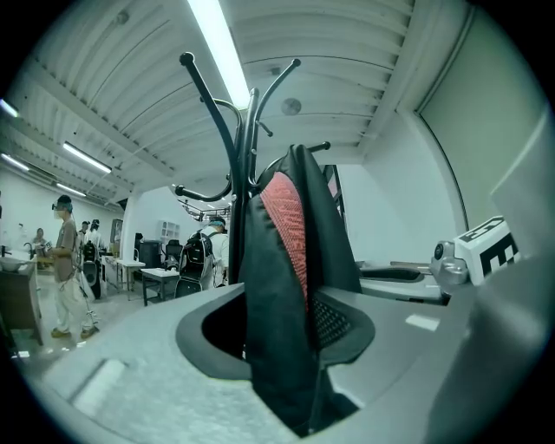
how far away is point 236,264 from the camera in this shot
(A) 0.04 m
(B) 0.39 m
(C) 0.09 m
(D) 0.18 m

D

how far between point 167,166 and point 224,170
(A) 3.42 m
(B) 5.53 m
(C) 2.11 m
(D) 1.30 m

D

Figure out whether point 376,204 or point 384,143 is nearer the camera.
(A) point 376,204
(B) point 384,143

B

Tell me the distance from the viewpoint to point 167,166.
(A) 4.65 m
(B) 2.20 m

B

Find the distance between point 345,192 and the camera.
(A) 0.98 m
(B) 2.86 m
(C) 1.40 m
(D) 2.00 m

B

Taking 2.2 m as the threshold, is point 197,107 beyond it from the camera?
(A) Yes
(B) No

B

So how far away from us is point 224,170 in this picture?
(A) 0.69 m
(B) 2.41 m
(C) 1.29 m

B

Compute the norm of the vector from point 197,107 to point 384,143.
(A) 0.63 m
(B) 2.45 m
(C) 1.56 m
(D) 0.99 m

B

